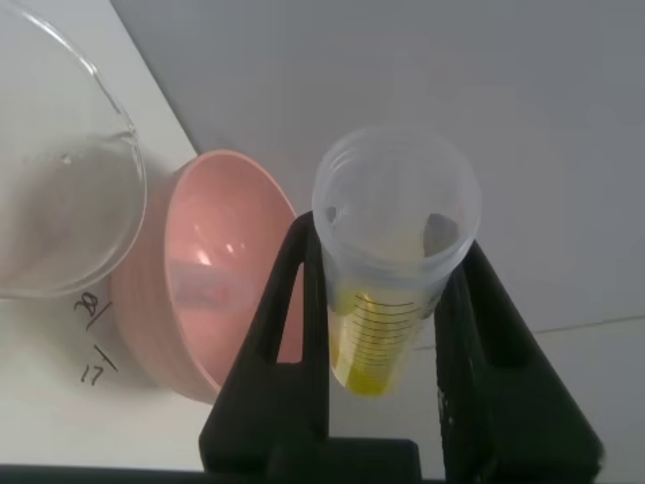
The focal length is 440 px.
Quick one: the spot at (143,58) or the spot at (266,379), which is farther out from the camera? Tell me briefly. That would be the spot at (143,58).
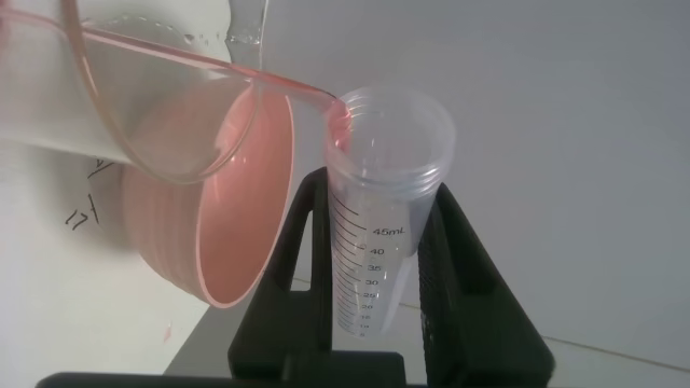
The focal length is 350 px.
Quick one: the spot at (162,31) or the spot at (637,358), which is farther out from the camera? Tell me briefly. That would be the spot at (637,358).
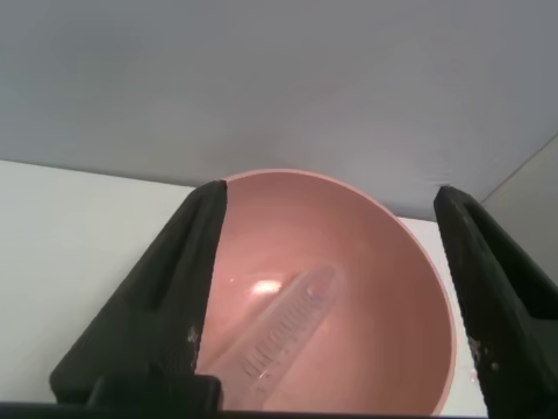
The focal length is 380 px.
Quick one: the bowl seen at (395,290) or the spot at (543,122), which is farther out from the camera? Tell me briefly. That would be the spot at (543,122).
